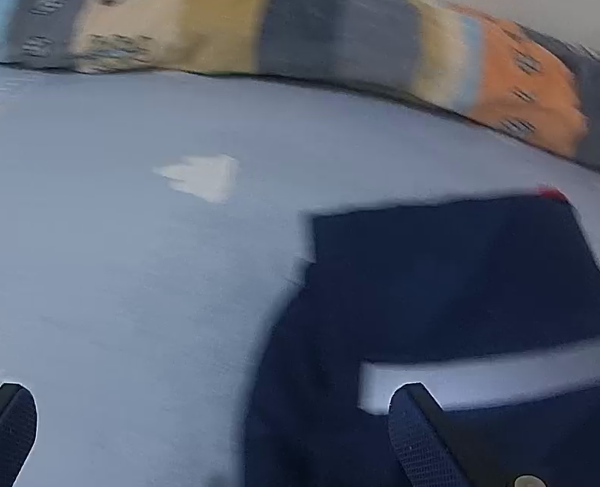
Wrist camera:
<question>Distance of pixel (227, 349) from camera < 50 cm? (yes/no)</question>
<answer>Yes</answer>
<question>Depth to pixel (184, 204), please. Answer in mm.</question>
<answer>426 mm</answer>
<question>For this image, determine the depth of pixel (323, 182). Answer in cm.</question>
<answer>48.3 cm</answer>
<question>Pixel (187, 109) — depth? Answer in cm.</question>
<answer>57.4 cm</answer>
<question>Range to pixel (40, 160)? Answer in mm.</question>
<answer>457 mm</answer>
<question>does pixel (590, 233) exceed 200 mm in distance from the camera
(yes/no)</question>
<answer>Yes</answer>
